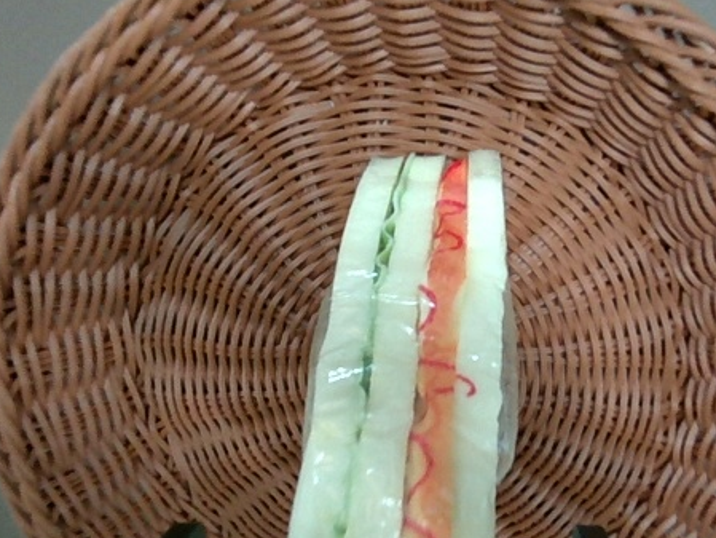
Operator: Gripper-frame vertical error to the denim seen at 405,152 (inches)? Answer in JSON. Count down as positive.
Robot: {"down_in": null}
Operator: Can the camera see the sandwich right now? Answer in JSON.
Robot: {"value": true}
